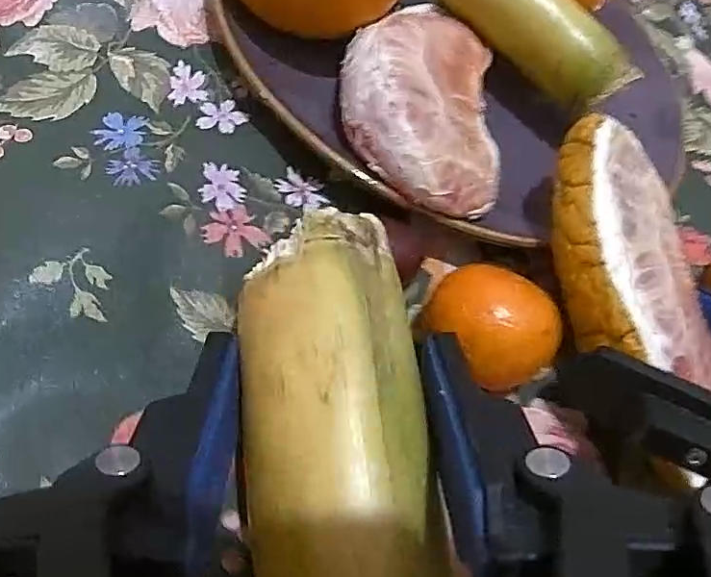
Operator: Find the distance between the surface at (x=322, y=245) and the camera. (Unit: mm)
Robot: That's 113 mm.
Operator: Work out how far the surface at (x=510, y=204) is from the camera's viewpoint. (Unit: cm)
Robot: About 17.7 cm.
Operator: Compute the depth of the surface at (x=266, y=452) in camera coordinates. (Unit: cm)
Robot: The depth is 10.0 cm.
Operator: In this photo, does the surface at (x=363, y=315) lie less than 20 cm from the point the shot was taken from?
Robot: yes
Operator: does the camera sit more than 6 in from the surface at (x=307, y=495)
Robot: no
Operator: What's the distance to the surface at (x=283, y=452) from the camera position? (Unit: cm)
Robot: 9.8 cm or so.
